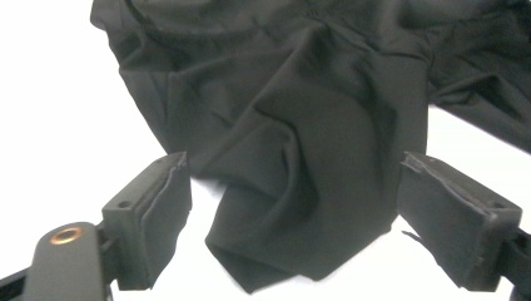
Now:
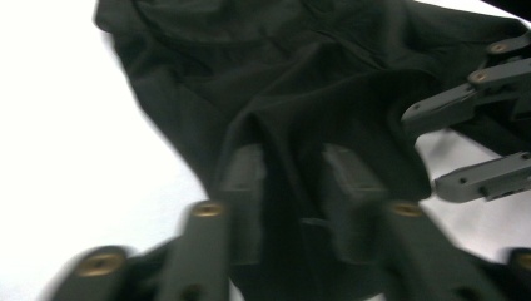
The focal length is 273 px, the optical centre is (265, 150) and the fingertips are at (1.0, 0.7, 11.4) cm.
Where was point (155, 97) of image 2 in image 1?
[147, 91]
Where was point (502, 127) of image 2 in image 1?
[497, 107]
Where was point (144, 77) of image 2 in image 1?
[135, 72]
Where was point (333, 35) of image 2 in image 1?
[325, 21]
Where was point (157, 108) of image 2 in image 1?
[149, 101]
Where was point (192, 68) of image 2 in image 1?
[183, 61]
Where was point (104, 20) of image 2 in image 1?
[99, 19]
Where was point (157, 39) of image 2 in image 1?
[148, 34]
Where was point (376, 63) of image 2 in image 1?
[370, 47]
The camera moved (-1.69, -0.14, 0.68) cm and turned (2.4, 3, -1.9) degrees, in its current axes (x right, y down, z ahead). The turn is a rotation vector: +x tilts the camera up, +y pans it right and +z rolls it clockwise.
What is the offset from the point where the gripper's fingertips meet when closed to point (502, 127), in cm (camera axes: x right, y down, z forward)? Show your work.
Match in image 1: (497, 107)
Lens distortion: small
Corrected for the turn = (497, 107) rotated by (-2.4, -3, 1.9) degrees = (473, 127)
Parallax in x = 473 - 502 = -29 px
Pixels from centre = 473 - 265 = 208 px
Depth = (focal length * move right - pixels from centre * move ahead) / parallax = (273 * (-1.69) - 208 * 0.68) / (-29) = (-461.37 - 141.44) / (-29) = -602.81 / (-29) = 20.8 cm
Right of the camera ~ 18.3 cm
Down from the camera ~ -1.8 cm
Offset = (right, down, depth) - fingertips = (18.3, -1.8, 20.8) - (1.0, 0.7, 11.4) = (17.3, -2.5, 9.4) cm
Would closing now pinch that exact spot? no
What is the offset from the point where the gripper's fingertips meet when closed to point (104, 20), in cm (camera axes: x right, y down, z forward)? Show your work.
Match in image 1: (99, 19)
Lens distortion: small
Corrected for the turn = (99, 19) rotated by (-2.4, -3, 1.9) degrees = (87, 23)
Parallax in x = 87 - 104 = -17 px
Pixels from centre = 87 - 265 = -178 px
Depth = (focal length * move right - pixels from centre * move ahead) / parallax = (273 * (-1.69) - (-178) * 0.68) / (-17) = (-461.37 - (-121.04)) / (-17) = -340.33 / (-17) = 20.0 cm
Right of the camera ~ -12.0 cm
Down from the camera ~ -9.6 cm
Offset = (right, down, depth) - fingertips = (-12.0, -9.6, 20.0) - (1.0, 0.7, 11.4) = (-13.0, -10.3, 8.6) cm
Would closing now pinch that exact spot? no
